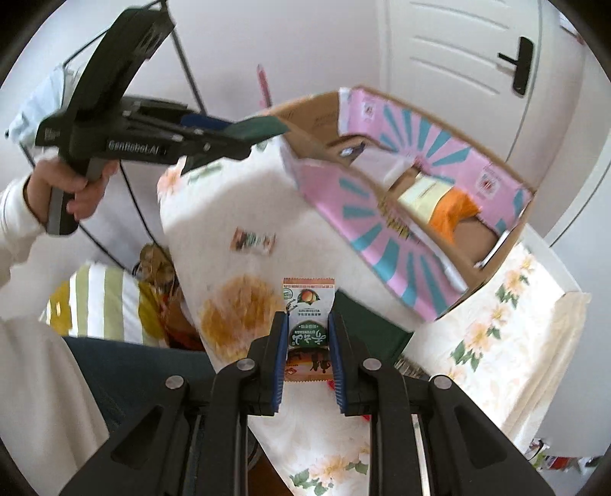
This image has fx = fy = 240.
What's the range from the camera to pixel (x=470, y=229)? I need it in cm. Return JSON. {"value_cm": 24.9}
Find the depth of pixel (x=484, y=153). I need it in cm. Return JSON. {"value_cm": 19.3}
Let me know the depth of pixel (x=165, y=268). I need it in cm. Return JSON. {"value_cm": 90.0}
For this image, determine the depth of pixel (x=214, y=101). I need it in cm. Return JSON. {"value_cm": 70.0}
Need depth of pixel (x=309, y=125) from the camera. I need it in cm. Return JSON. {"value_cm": 31.5}
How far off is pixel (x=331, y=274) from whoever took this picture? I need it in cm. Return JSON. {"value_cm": 25.5}
